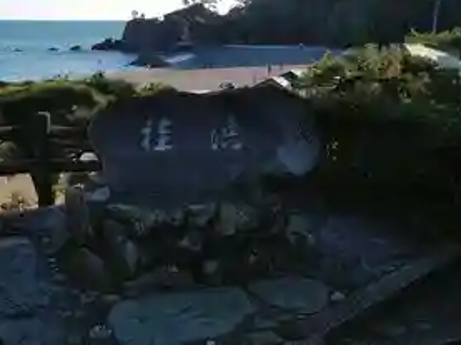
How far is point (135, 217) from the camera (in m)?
4.66
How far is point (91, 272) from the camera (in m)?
4.66
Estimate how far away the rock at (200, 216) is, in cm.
467.6
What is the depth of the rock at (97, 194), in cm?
480.1
